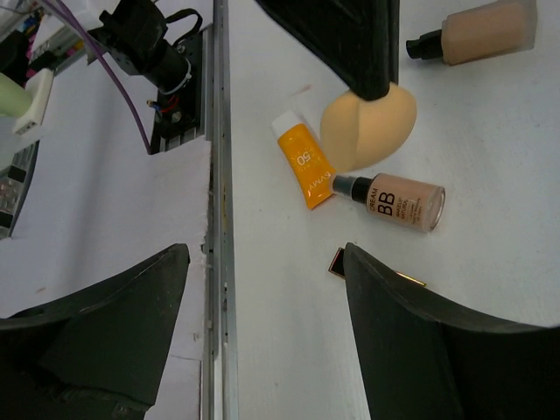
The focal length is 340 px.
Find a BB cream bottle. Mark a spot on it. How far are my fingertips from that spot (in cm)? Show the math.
Where the fingertips would meet: pixel (265, 253), depth: about 14.9 cm
BB cream bottle: pixel (411, 203), depth: about 25.7 cm
Forward = object depth - fingertip depth = 25.7 - 14.9 = 10.8 cm
Right of the fingertips: about 10.5 cm
Down from the fingertips: about -2.5 cm
Distance = sqrt(forward^2 + right^2 + down^2) = sqrt(10.8^2 + 10.5^2 + (-2.5)^2) = 15.3 cm
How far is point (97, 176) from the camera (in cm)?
58.0
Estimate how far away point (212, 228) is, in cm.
40.4
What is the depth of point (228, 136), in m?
0.447
